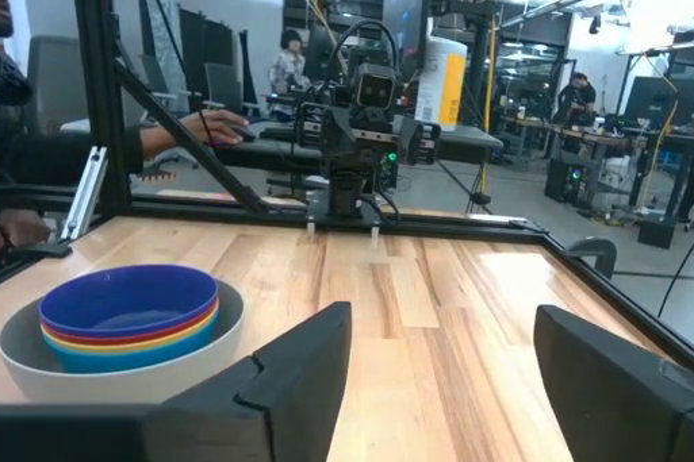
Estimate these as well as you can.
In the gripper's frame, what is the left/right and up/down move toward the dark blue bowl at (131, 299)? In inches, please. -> 9.5 to the left, 4.5 down
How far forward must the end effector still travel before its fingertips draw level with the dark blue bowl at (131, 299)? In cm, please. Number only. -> 22.9
